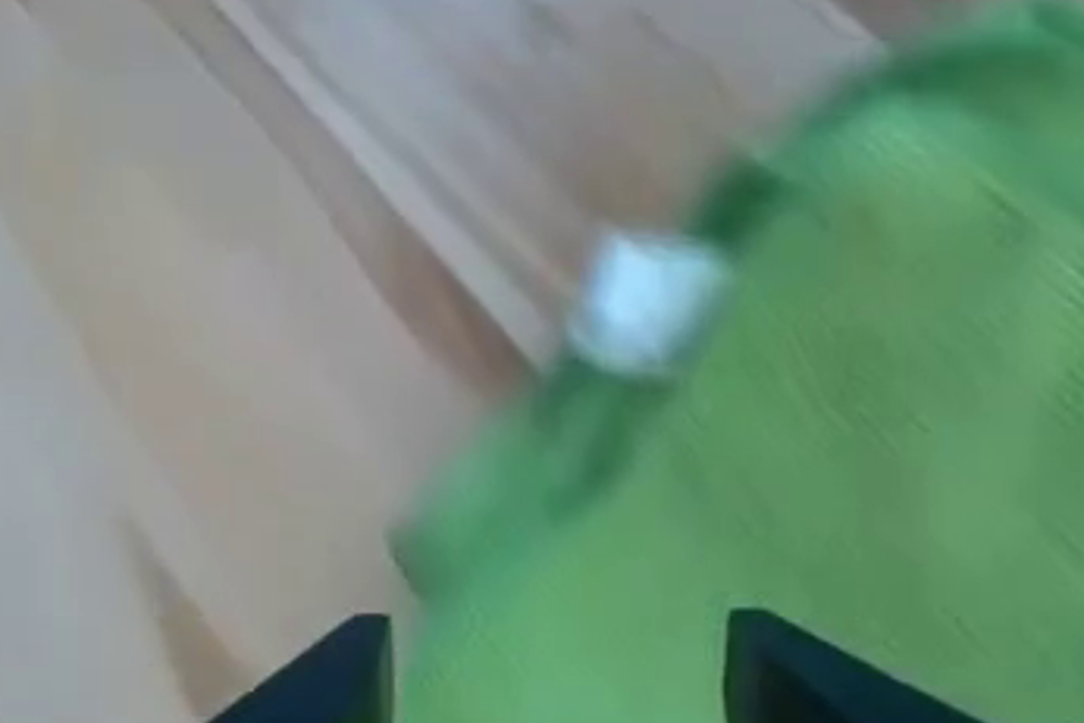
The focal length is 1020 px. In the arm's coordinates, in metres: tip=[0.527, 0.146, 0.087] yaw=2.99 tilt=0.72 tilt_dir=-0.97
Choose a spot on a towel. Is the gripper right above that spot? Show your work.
Towel: pixel (953, 511)
Where the gripper would land: (775, 643)
Offset right in the image ≈ 0.030 m
Offset up in the image ≈ 0.022 m
Image right, in the arm's axes = (cos(yaw), sin(yaw)) = (cos(2.99), sin(2.99)) = (-0.989, 0.151)
Image up, in the arm's axes = (-sin(yaw), cos(yaw)) = (-0.151, -0.989)
Move = offset right * image right + offset up * image up = 0.030 * (-0.989, 0.151) + 0.022 * (-0.151, -0.989) = (-0.033, -0.017) m
Target = tip + move = (0.527, 0.146) + (-0.033, -0.017) = (0.494, 0.129) m
Distance to move = sqrt((-0.033)^2 + (-0.017)^2) = 0.037 m
Lined up (within 0.02 m)? 0.037 >= 0.02, so no
